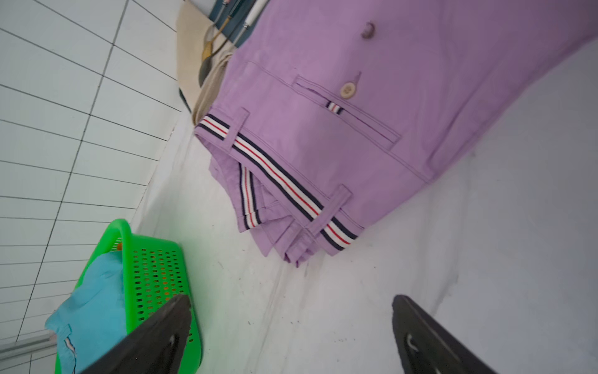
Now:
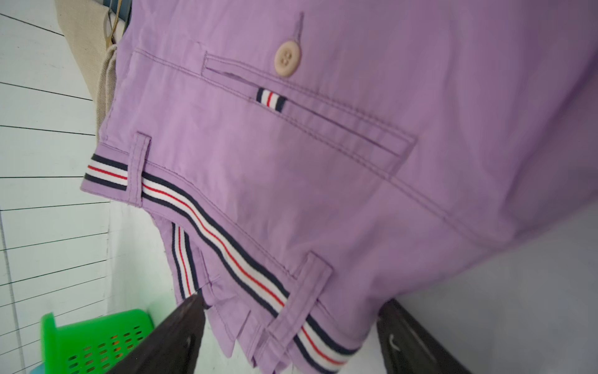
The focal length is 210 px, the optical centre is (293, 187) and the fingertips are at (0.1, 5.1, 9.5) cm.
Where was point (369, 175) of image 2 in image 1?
[378, 150]
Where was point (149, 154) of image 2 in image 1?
[245, 122]
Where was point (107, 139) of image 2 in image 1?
[220, 107]
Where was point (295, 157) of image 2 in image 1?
[341, 137]
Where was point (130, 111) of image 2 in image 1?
[240, 94]
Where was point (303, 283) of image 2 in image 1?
[334, 199]
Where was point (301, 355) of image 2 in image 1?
[325, 239]
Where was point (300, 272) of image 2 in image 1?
[333, 195]
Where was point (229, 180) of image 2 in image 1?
[298, 146]
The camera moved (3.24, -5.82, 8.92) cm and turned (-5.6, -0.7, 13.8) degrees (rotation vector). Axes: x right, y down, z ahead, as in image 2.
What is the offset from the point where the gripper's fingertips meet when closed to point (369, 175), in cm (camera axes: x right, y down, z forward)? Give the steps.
In image 1: (378, 150)
Lens distortion: small, but non-square pixels can throw off triangulation
Depth by eye ≈ 7.8 cm
Right of the camera = (x - centre x) * depth / focal length = (369 - 293) * 7.8 / 210 = 2.8 cm
Down from the camera = (y - centre y) * depth / focal length = (175 - 187) * 7.8 / 210 = -0.4 cm
From the fingertips = (right, down, depth) - fingertips = (2.8, -0.4, 7.8) - (0.1, 5.1, 9.5) = (2.7, -5.5, -1.7) cm
If I closed now, would that point be between the fingertips? no
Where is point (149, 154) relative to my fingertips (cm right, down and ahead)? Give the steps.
In image 1: (245, 122)
Lens distortion: small
With the camera's turn undone = (245, 122) rotated by (5.6, 0.7, -13.8) degrees = (229, 113)
Disparity in x = 229 - 149 = 80 px
Pixels from centre = 229 - 293 = -64 px
Depth = (focal length * move right - pixels from centre * move ahead) / disparity = (210 * 3.24 - (-64) * 8.92) / 80 = (680.4 - (-570.88)) / 80 = 1251.28 / 80 = 15.6 cm
Right of the camera ≈ -10.7 cm
Down from the camera ≈ -2.3 cm
From the fingertips = (right, down, depth) - fingertips = (-10.7, -2.3, 15.6) - (0.1, 5.1, 9.5) = (-10.8, -7.4, 6.1) cm
If I closed now, would that point be between the fingertips? no
